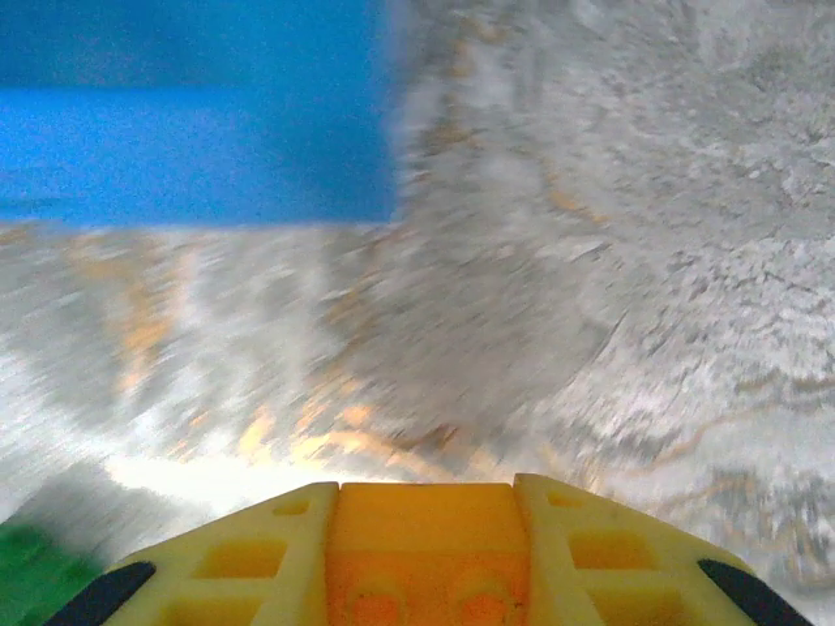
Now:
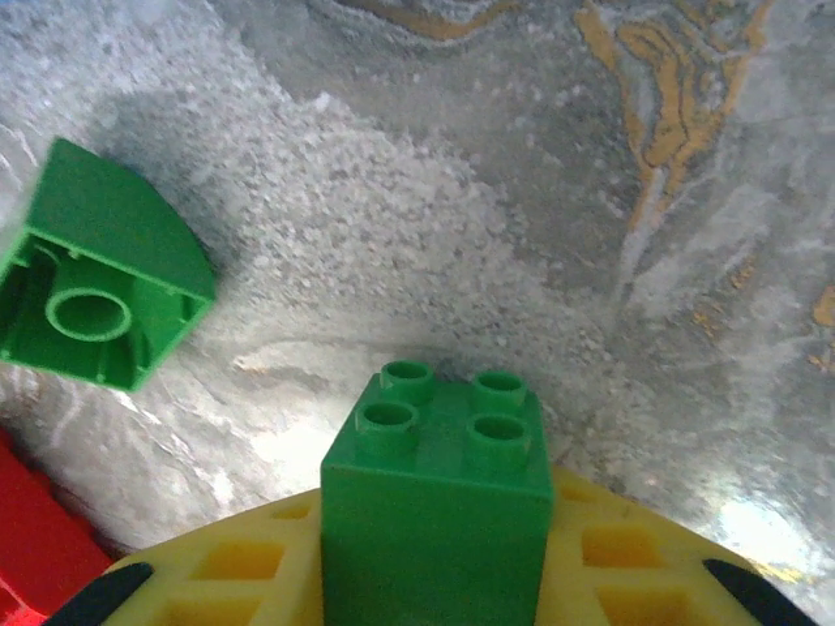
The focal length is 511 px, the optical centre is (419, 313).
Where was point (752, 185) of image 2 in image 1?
[192, 365]
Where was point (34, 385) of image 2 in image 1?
out of view
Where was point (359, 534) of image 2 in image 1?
moved
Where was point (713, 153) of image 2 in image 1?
[165, 344]
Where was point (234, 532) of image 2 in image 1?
on the gripper
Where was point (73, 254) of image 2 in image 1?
out of view
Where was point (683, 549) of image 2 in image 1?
on the gripper
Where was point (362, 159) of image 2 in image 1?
out of view
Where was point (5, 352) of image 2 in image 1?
out of view
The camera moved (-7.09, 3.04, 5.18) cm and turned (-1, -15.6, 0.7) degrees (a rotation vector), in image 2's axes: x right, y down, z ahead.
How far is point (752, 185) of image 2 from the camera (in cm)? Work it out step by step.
Same point in image 1: (192, 365)
Lens distortion: small
Without the rotation = (192, 365) rotated by (1, 15.6, -0.7) degrees = (345, 354)
Shift in x = 345 - 752 = -407 px
Pixels from centre = 345 - 419 = -74 px
Depth = (focal length * move right - pixels from centre * move ahead) / shift = (511 * (-7.09) - (-74) * 5.18) / (-407) = (-3622.99 - (-383.32)) / (-407) = -3239.67 / (-407) = 8.0 cm
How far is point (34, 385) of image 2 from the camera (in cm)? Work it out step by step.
Same point in image 1: out of view, so can't triangulate
Estimated depth ~ 12.7 cm
